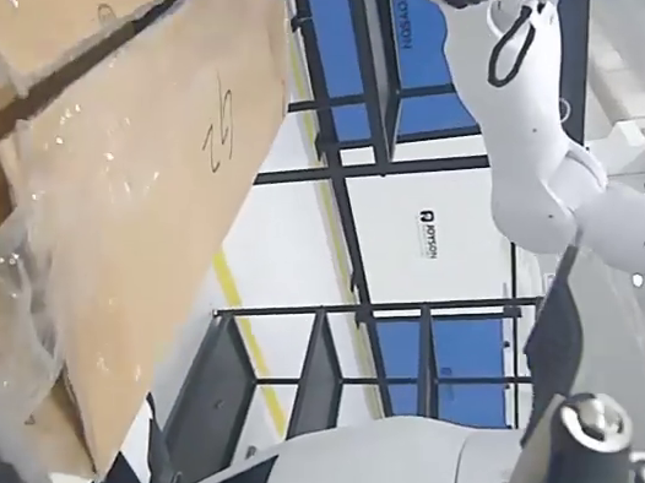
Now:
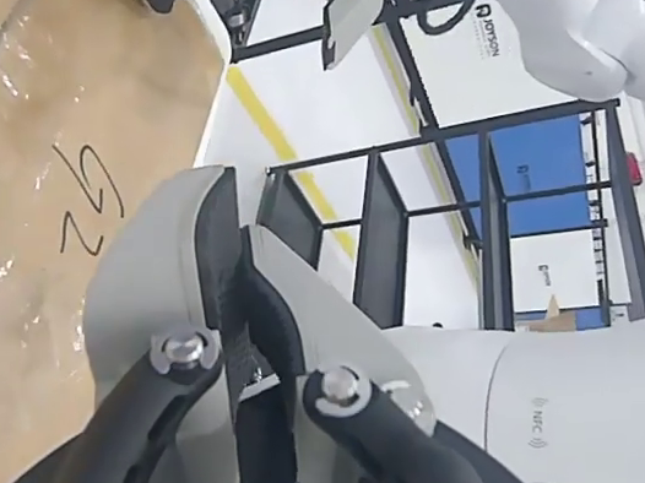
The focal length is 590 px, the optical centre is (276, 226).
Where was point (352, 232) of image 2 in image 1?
[284, 391]
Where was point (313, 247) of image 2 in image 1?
[245, 397]
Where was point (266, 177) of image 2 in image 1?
[212, 318]
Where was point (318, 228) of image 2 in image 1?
[251, 381]
